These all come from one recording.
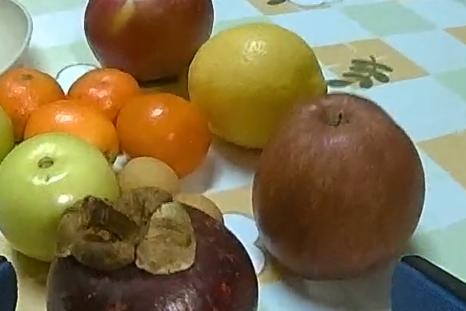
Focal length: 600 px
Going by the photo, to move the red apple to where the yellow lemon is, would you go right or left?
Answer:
left
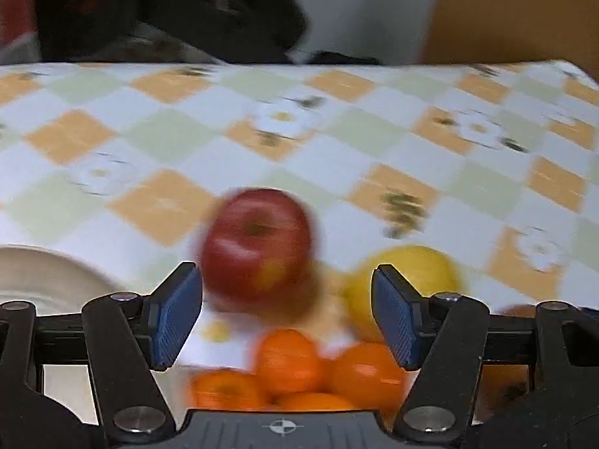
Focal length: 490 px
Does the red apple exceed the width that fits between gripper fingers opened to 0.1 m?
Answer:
no
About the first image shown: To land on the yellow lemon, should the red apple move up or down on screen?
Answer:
up
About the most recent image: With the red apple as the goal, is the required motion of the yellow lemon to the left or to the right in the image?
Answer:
left
